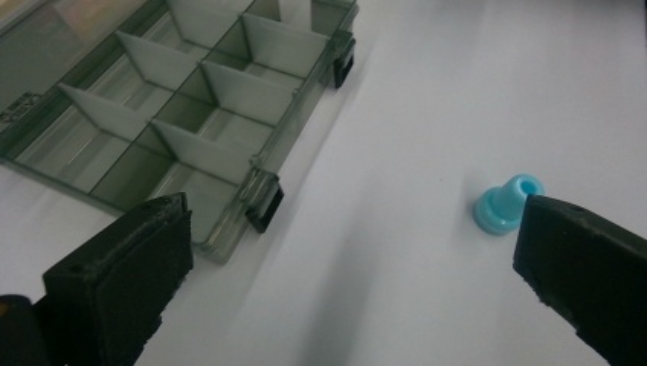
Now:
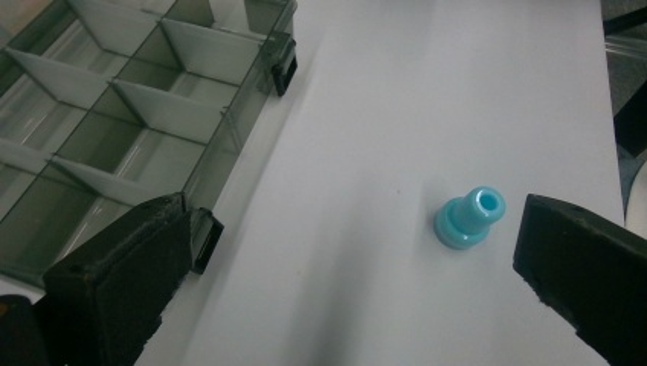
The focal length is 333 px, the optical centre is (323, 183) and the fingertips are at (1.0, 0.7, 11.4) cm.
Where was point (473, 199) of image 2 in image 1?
[513, 185]
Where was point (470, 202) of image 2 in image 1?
[510, 188]
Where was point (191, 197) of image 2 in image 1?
[263, 162]
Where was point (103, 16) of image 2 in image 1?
[190, 9]
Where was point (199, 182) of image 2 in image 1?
[271, 150]
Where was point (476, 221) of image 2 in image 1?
[515, 207]
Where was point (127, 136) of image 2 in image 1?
[202, 112]
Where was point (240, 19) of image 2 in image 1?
[303, 20]
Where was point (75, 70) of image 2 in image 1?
[170, 51]
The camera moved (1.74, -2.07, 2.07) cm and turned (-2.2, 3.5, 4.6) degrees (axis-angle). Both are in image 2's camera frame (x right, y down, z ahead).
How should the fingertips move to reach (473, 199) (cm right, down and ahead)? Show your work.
In image 1: (513, 185)
Lens distortion: small
With the camera's turn undone = (513, 185) rotated by (2.2, -3.5, -4.6) degrees = (486, 158)
Disparity in y = 158 - 199 = -41 px
Pixels from centre = 158 - 183 = -25 px
Depth = (focal length · move down - pixels from centre · move ahead) / disparity = (333 · (-2.07) - (-25) · 2.07) / (-41) = (-689.31 - (-51.75)) / (-41) = -637.56 / (-41) = 15.6 cm
Right of the camera = (x - centre x) · depth / focal length = (473 - 323) · 15.6 / 333 = 7.0 cm
Down from the camera = (y - centre y) · depth / focal length = (199 - 183) · 15.6 / 333 = 0.7 cm
From the fingertips = (right, down, depth) - fingertips = (7.0, 0.7, 15.6) - (1.0, 0.7, 11.4) = (6.0, 0.0, 4.2) cm
If I closed now, would that point be between the fingertips? no
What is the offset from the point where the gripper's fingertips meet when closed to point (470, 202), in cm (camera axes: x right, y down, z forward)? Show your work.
In image 1: (510, 188)
Lens distortion: small
With the camera's turn undone = (510, 188) rotated by (2.2, -3.5, -4.6) degrees = (484, 162)
Disparity in y = 162 - 202 = -40 px
Pixels from centre = 162 - 183 = -21 px
Depth = (focal length · move down - pixels from centre · move ahead) / disparity = (333 · (-2.07) - (-21) · 2.07) / (-40) = (-689.31 - (-43.47)) / (-40) = -645.84 / (-40) = 16.1 cm
Right of the camera = (x - centre x) · depth / focal length = (470 - 323) · 16.1 / 333 = 7.1 cm
Down from the camera = (y - centre y) · depth / focal length = (202 - 183) · 16.1 / 333 = 0.9 cm
From the fingertips = (right, down, depth) - fingertips = (7.1, 0.9, 16.1) - (1.0, 0.7, 11.4) = (6.1, 0.2, 4.7) cm
If I closed now, would that point be between the fingertips? no
